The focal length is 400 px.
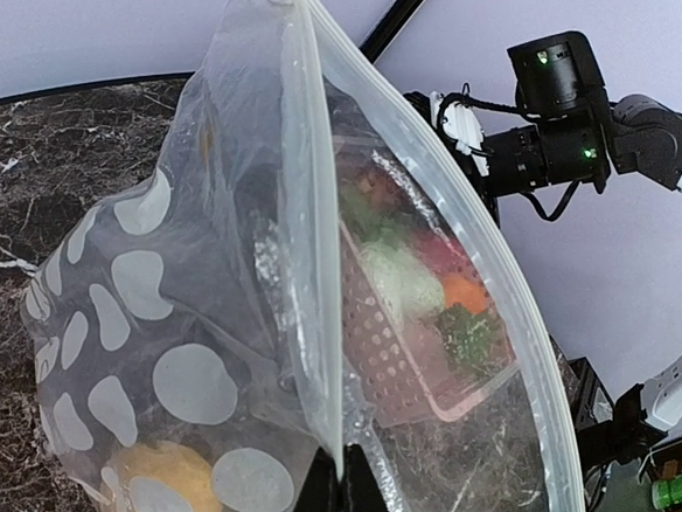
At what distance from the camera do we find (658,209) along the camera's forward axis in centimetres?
50.4

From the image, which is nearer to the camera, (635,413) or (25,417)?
(25,417)

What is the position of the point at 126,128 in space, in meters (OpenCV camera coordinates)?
(-0.225, -0.134, 0.366)

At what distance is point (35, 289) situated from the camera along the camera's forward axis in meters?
0.233

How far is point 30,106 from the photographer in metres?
0.306

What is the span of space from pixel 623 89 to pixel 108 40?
0.721 meters

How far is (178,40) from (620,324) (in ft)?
2.718

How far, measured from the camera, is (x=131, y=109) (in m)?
0.381

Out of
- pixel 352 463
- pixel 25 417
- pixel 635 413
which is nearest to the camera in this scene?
pixel 352 463

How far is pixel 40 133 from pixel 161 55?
0.200 metres

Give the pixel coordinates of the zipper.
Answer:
(324, 260)

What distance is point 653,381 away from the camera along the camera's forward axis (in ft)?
1.314

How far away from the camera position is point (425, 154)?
117 millimetres

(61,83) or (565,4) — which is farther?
(565,4)

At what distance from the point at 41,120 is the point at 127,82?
0.124 m

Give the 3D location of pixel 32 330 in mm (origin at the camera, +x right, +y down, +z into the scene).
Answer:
(-223, 55, 227)

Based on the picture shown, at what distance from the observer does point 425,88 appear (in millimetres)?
697

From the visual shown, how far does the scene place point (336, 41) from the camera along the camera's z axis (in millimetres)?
98
